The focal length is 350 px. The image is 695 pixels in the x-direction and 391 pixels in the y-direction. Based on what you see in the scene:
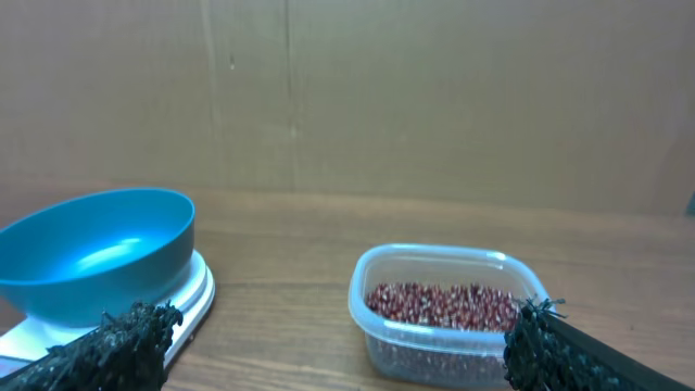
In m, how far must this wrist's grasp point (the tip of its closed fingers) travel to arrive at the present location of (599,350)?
0.057

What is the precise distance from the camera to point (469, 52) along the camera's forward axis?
0.531 meters

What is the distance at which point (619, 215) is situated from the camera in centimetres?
56.8

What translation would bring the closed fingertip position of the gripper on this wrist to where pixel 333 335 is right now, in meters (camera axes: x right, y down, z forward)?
(-0.010, 0.101, 0.244)

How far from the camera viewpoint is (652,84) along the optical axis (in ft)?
1.671

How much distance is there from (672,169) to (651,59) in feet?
0.601

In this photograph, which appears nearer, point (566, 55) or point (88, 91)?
point (566, 55)

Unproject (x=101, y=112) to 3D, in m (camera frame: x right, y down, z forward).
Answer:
(-0.458, -0.153, 0.659)

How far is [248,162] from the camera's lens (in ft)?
2.150

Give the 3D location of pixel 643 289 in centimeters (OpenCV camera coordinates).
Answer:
(34.1, 10.9, 39.8)

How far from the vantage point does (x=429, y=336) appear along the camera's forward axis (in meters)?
0.244

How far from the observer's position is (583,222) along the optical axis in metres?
0.548

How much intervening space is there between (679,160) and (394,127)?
0.444m

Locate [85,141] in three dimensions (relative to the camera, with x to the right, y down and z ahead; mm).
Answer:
(-511, -102, 688)

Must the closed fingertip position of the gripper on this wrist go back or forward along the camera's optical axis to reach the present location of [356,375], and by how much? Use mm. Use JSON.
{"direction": "forward", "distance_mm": 203}

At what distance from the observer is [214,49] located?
23.04 inches

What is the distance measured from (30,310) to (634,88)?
29.66 inches

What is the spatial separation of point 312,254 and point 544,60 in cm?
44.2

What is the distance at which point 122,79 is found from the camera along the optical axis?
2.062 ft

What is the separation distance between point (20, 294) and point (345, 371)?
0.255 m

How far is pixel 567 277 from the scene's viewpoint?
1.369 ft

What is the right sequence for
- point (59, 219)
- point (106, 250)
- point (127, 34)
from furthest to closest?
point (127, 34), point (106, 250), point (59, 219)

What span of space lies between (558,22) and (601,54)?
7.9cm

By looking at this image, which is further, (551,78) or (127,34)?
(127,34)

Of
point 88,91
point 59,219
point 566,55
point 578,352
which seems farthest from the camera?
point 88,91

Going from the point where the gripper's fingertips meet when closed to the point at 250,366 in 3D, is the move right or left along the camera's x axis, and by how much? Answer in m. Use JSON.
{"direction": "left", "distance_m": 0.082}

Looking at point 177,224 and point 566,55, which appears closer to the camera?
point 177,224
